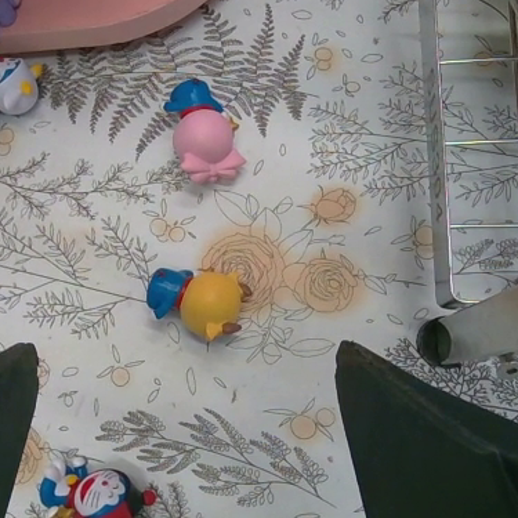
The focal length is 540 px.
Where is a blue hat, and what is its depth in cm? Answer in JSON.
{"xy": [192, 93], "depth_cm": 26.5}
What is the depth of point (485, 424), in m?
0.088
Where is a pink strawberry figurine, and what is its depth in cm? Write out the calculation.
Location: (205, 131)
Endpoints: (186, 80), (218, 179)
Size in the image = sqrt((218 - 186)**2 + (179 - 80)**2) = 104 px
True size ~ 5.2 cm
Depth = focal length * true size / size in the image = 540 * 5.2 / 104 = 27.0 cm
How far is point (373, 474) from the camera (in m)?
0.119
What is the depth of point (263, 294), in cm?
26.1
